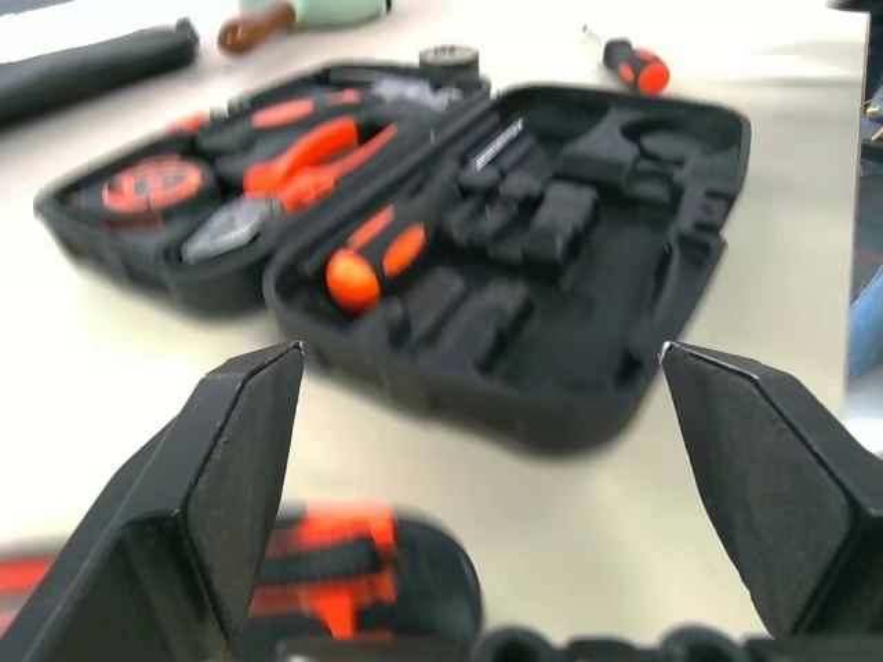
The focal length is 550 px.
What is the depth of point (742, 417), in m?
0.078
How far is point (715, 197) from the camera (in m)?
0.221
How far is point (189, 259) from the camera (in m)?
0.216
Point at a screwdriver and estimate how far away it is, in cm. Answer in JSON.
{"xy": [639, 68], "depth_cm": 37.8}
